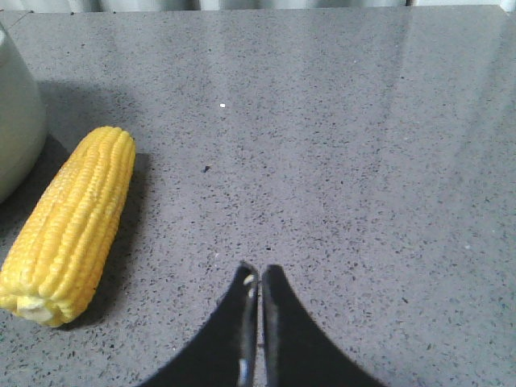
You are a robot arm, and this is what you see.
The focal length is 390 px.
<question>Distance, please: fingertips to the corn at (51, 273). In centimetres, please.</question>
<answer>Roughly 14.7 centimeters.</answer>
